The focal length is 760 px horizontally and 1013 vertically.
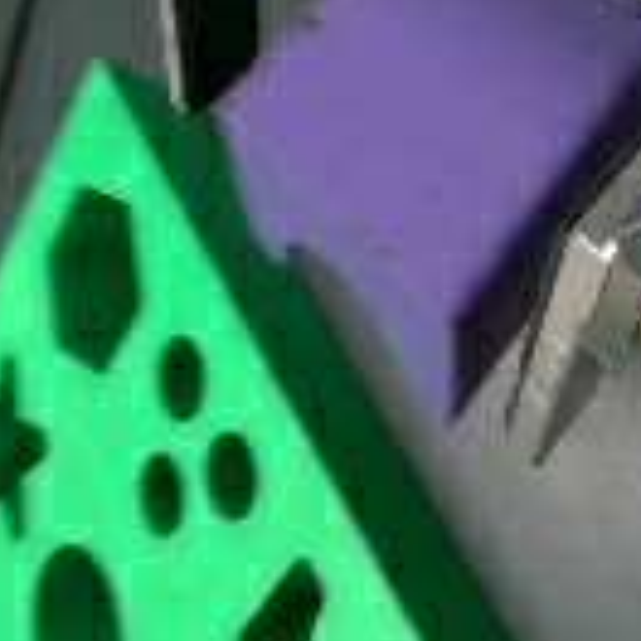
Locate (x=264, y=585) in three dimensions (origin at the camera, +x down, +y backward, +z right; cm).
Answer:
(6.2, -23.5, -1.7)

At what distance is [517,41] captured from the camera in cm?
14.5

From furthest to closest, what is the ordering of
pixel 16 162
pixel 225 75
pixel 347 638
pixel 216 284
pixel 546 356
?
pixel 16 162, pixel 216 284, pixel 347 638, pixel 225 75, pixel 546 356

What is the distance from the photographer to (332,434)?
0.240 m

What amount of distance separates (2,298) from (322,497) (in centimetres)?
16.3

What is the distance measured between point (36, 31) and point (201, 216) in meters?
0.170

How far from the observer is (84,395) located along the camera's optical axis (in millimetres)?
281

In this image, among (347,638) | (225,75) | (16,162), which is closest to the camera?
(225,75)

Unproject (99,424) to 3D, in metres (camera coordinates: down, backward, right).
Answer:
(0.029, -0.276, -0.081)

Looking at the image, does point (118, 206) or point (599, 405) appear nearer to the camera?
point (599, 405)

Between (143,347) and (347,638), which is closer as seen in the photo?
(347,638)

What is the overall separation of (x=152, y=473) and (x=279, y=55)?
0.491ft

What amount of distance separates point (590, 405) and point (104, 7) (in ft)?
0.824

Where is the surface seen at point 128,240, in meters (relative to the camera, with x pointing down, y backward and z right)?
(-0.025, -0.321, -0.081)

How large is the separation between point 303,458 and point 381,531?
0.028 meters

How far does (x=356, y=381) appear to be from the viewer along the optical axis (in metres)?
0.273

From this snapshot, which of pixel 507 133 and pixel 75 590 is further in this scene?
pixel 75 590

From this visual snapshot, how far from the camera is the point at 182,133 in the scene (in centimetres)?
29.1

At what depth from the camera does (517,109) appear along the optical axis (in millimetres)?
139

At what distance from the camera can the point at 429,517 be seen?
0.829ft

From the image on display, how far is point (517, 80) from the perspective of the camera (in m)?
0.142

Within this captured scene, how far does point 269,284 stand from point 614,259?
173 millimetres

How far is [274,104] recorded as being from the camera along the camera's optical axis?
0.487ft
